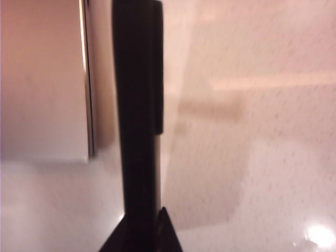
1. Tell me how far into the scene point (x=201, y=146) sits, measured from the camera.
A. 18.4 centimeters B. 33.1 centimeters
A
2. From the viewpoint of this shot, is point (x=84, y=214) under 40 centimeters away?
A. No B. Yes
B
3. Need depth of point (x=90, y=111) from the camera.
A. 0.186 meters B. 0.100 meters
A
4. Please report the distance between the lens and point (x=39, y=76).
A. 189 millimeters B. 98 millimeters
A
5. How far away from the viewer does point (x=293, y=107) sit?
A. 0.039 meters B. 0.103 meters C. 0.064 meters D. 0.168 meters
D
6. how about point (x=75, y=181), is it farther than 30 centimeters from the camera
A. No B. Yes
A
